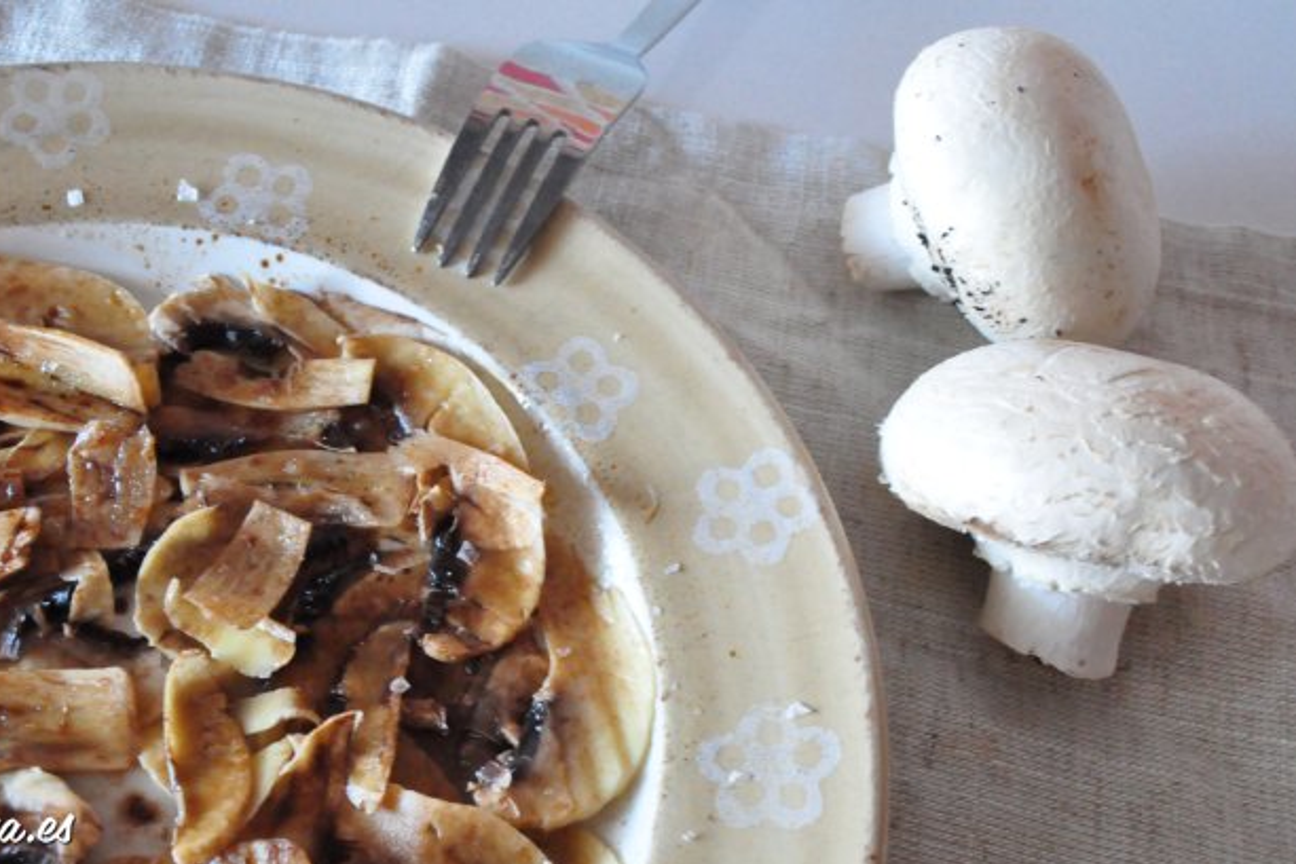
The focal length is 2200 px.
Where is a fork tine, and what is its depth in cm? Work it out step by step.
Position in the image: (508, 197)
Edge pixels: (468, 277), (540, 136)
Size in pixels = √((540 − 468)² + (277 − 136)²) = 158 px
Real size ≈ 2.9 cm
Distance = focal length × real size ÷ size in pixels = 2200 × 2.9 ÷ 158 = 40.4 cm
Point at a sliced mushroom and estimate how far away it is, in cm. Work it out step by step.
Position in the image: (580, 706)
Edge pixels: (554, 829), (603, 590)
Size in pixels = √((603 − 554)² + (829 − 590)²) = 244 px
Real size ≈ 4.1 cm
Distance = focal length × real size ÷ size in pixels = 2200 × 4.1 ÷ 244 = 37.0 cm
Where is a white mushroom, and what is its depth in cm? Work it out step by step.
Position in the image: (1011, 193)
Edge pixels: (922, 53), (1108, 341)
Size in pixels = √((1108 − 922)² + (341 − 53)²) = 343 px
Real size ≈ 6.3 cm
Distance = focal length × real size ÷ size in pixels = 2200 × 6.3 ÷ 343 = 40.4 cm
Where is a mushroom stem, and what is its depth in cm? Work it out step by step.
Position in the image: (1056, 624)
Edge pixels: (984, 600), (1117, 647)
Size in pixels = √((1117 − 984)² + (647 − 600)²) = 141 px
Real size ≈ 2.6 cm
Distance = focal length × real size ÷ size in pixels = 2200 × 2.6 ÷ 141 = 40.6 cm
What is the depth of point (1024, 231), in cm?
40.0
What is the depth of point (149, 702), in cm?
37.4
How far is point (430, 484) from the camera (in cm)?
38.7
